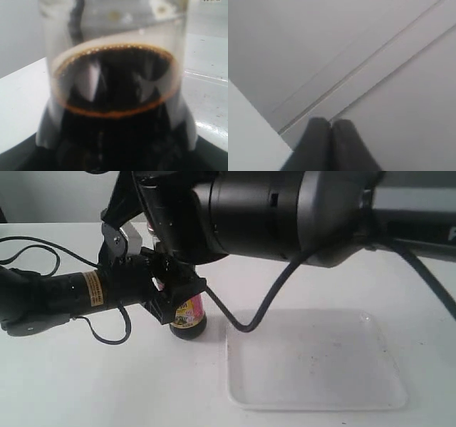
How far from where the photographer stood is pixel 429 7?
0.847 metres

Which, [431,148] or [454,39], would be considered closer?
[454,39]

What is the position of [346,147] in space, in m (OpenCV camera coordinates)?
(0.001, 0.015, 0.099)

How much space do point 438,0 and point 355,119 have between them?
372 mm

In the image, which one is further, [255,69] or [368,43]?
[255,69]

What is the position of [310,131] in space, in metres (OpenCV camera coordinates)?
(-0.009, 0.013, 0.106)

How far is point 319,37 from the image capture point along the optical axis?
3.113 ft

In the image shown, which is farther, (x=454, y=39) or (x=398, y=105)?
(x=398, y=105)

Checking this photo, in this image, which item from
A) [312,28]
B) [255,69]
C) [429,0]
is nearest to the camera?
[429,0]

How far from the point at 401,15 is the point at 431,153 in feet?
1.176

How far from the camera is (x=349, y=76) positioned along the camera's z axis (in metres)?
0.979

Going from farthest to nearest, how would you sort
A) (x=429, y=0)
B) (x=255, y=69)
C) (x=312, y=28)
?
(x=255, y=69) → (x=312, y=28) → (x=429, y=0)

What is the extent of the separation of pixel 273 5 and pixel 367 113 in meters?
0.366

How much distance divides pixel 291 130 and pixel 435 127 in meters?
0.392

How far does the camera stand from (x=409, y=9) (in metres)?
0.858

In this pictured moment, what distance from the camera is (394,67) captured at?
923 mm

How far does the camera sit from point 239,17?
99.1 cm

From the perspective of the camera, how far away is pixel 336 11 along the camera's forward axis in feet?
2.984

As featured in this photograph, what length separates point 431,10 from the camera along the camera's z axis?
0.848 m

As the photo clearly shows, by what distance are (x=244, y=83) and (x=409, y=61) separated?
46.8cm

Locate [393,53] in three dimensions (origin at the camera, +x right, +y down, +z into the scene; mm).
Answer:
(123, -75, 912)

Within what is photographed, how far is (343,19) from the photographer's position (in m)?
0.913

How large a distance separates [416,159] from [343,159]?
0.946 m
